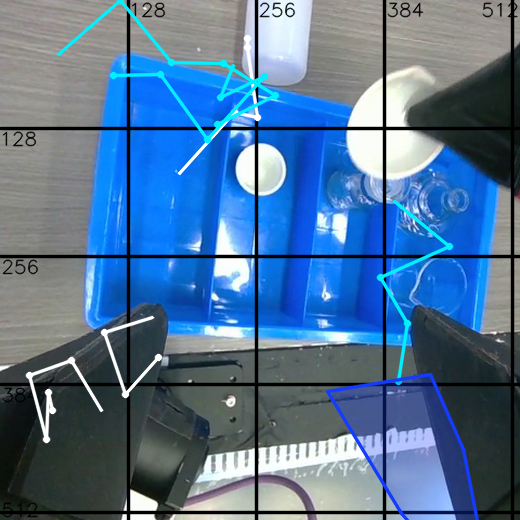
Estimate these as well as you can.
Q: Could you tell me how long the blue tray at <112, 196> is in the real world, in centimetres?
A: 34.6 centimeters
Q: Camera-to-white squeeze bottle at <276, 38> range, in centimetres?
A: 36.4 centimeters
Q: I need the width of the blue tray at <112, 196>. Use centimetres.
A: 19.4 centimeters
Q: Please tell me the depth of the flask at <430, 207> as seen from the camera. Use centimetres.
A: 40.4 centimeters
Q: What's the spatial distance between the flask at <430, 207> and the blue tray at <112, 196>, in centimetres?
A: 27.9 centimeters
